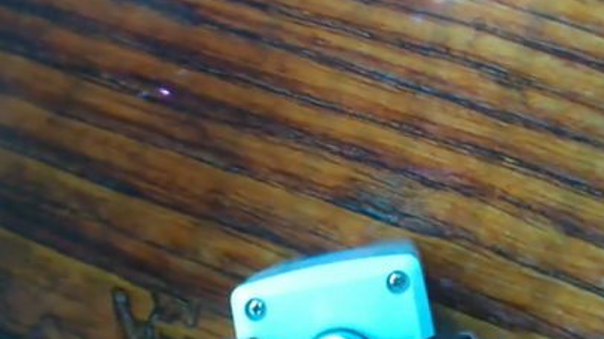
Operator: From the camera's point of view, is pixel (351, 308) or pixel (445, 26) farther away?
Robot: pixel (445, 26)
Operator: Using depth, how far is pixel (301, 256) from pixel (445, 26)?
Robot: roughly 13cm
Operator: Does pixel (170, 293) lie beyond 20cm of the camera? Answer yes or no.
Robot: yes
